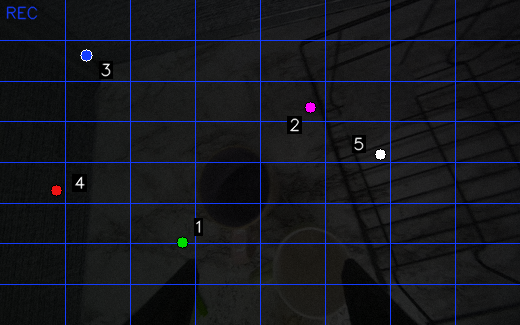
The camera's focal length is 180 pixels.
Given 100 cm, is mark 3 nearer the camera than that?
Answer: Yes.
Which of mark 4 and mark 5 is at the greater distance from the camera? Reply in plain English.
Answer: Ranking mark 4 and mark 5 by depth, the farther comes out as mark 4.
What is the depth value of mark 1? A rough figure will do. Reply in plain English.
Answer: From the lens, mark 1 is about 32 cm away.
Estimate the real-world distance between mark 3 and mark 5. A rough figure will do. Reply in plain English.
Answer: Between mark 3 and mark 5, the distance is 65 cm.
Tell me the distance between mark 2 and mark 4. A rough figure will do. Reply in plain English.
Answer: The distance of mark 2 from mark 4 is about 53 cm.
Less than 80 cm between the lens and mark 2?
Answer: Yes.
